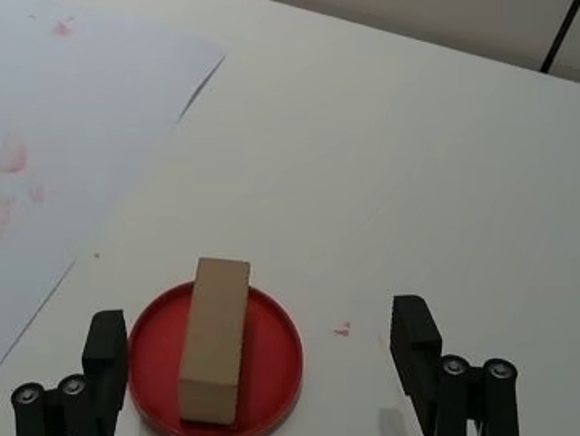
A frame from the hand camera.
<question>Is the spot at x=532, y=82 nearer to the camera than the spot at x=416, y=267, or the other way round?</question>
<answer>spot at x=416, y=267</answer>
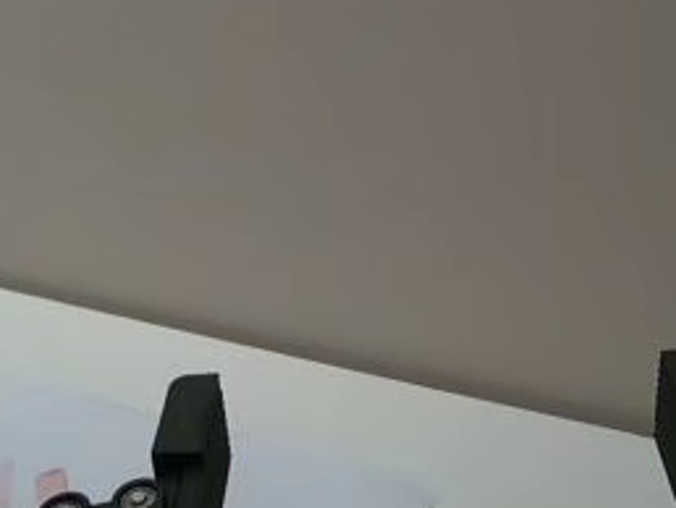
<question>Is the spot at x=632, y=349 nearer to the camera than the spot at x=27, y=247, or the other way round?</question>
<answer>spot at x=632, y=349</answer>
